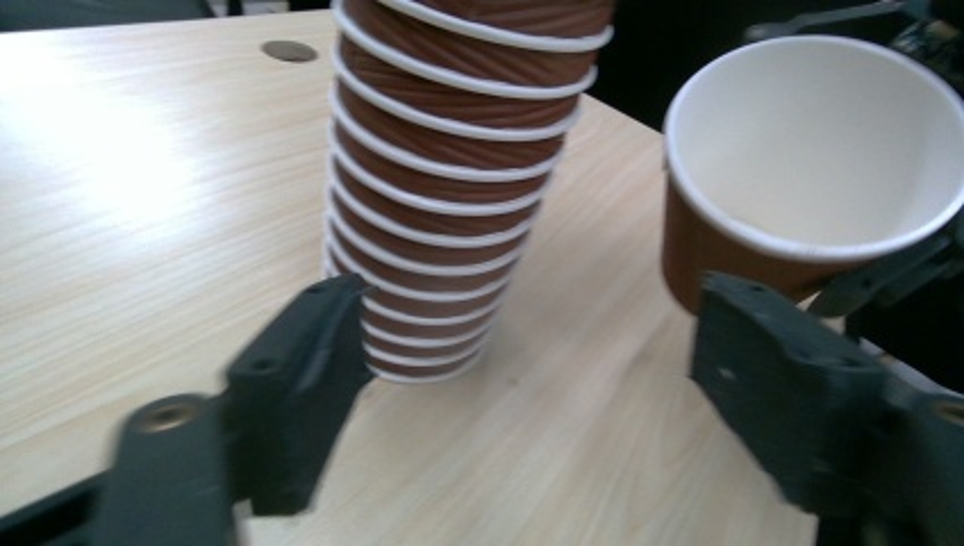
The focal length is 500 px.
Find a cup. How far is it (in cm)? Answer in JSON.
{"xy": [815, 123], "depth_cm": 18.9}
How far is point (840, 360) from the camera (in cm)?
6.7
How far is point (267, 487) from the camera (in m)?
0.07
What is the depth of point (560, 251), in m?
0.34
